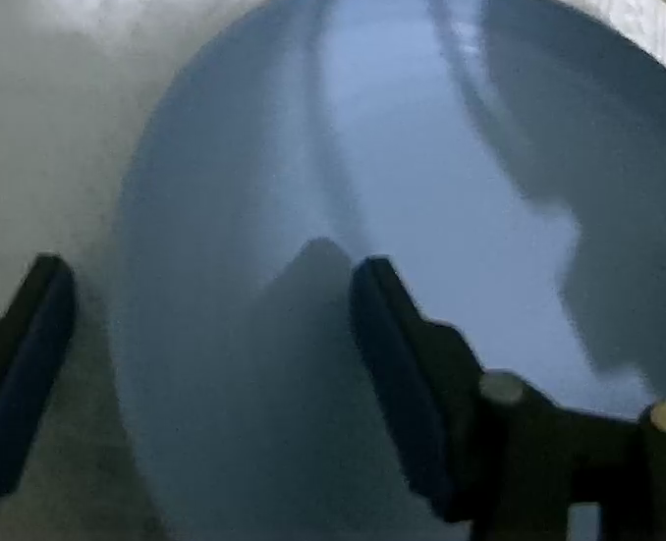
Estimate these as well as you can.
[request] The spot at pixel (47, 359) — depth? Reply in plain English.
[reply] 98 millimetres, roughly.
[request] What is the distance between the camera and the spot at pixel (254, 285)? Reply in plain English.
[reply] Close to 125 millimetres.
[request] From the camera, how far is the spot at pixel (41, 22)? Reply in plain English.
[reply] Approximately 150 millimetres.
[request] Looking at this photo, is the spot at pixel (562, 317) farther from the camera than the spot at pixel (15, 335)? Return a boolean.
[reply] True
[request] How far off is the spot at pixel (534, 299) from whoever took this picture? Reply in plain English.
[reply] Looks like 148 millimetres.
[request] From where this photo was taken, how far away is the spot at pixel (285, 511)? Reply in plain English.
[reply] It's about 106 millimetres away.
